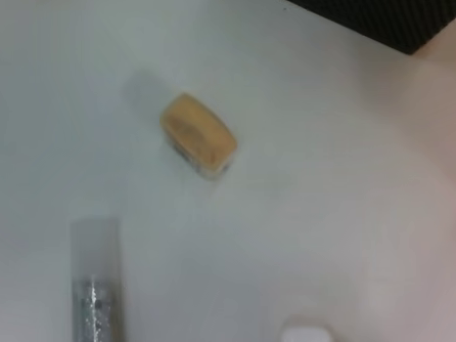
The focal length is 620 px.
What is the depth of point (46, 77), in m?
0.21
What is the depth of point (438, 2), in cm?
16.9
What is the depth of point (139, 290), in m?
0.20
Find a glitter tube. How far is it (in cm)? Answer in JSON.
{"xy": [95, 299], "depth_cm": 19.0}
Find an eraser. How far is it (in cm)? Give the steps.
Position in the image: (197, 133)
Endpoints: (168, 104), (228, 164)
Apparent span = √((228 - 168)² + (164 - 104)²) = 85 px
Actual span ≈ 2.4 cm
Distance from the camera = focal length · actual span / apparent span = 620 · 2.4 / 85 = 17.5 cm
